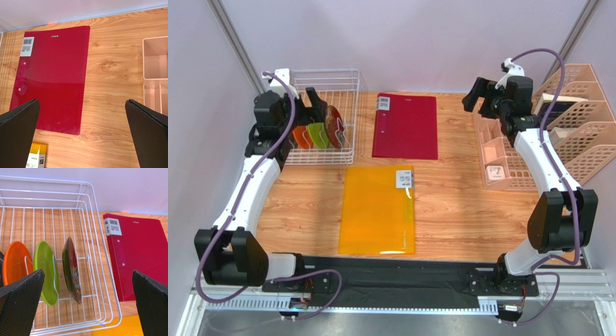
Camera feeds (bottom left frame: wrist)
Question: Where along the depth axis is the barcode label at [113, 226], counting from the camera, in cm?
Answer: Roughly 54 cm

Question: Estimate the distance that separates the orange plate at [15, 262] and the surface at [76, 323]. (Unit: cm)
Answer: Roughly 21 cm

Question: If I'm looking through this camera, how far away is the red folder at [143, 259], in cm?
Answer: Roughly 51 cm

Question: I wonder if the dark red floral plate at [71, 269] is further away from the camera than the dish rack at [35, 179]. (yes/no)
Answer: No

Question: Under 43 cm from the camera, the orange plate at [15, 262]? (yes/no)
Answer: Yes

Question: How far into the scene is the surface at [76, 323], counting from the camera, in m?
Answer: Roughly 0.38 m

